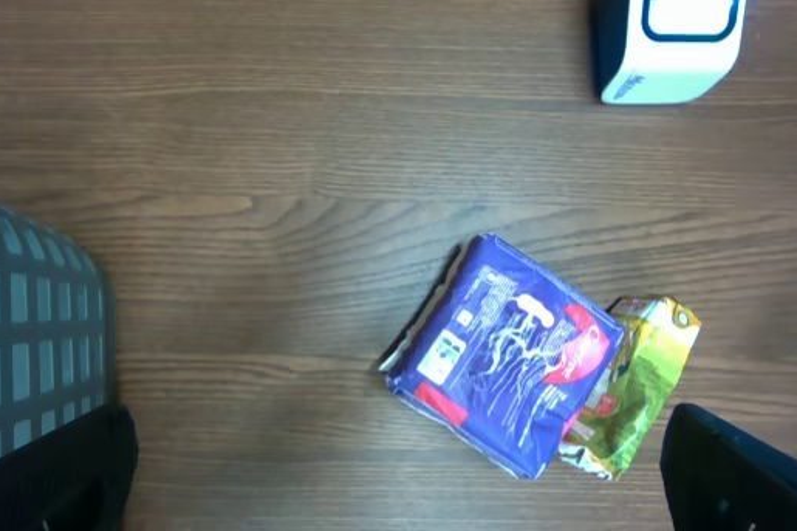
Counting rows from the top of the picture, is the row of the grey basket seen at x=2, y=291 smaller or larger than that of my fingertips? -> Smaller.
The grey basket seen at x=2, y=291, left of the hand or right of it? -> Left.
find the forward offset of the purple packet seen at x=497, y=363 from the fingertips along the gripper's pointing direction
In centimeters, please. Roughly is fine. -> 20 cm.
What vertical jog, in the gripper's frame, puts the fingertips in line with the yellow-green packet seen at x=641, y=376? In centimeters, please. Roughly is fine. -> 16 cm down.
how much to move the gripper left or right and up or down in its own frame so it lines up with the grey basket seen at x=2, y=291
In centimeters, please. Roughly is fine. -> 18 cm left; 5 cm down.
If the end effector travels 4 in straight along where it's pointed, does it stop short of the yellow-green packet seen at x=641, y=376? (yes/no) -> Yes.
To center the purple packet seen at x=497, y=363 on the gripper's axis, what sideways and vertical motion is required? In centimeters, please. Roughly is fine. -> 7 cm right; 14 cm down.
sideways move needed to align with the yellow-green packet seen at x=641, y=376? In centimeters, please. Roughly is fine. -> 18 cm right.
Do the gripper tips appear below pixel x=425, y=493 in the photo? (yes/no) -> No.
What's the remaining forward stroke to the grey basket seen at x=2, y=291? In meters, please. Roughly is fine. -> 0.13 m.
